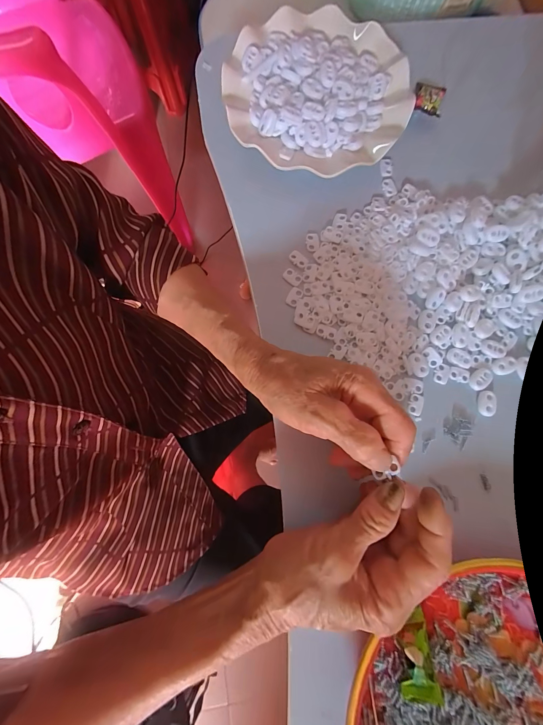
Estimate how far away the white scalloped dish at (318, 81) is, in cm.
28.9
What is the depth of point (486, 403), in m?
0.26
